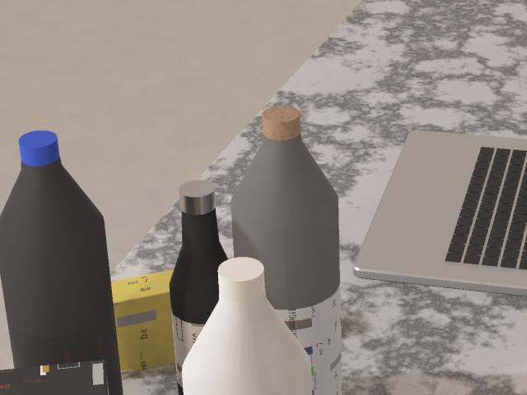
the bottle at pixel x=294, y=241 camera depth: 1.16 meters
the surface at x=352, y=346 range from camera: 1.41 meters
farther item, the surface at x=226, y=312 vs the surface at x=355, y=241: The surface at x=355, y=241
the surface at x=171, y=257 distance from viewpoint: 1.57 meters
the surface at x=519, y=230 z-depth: 1.57 meters
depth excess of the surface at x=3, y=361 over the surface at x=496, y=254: 1.34 meters
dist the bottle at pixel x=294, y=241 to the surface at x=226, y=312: 0.22 meters
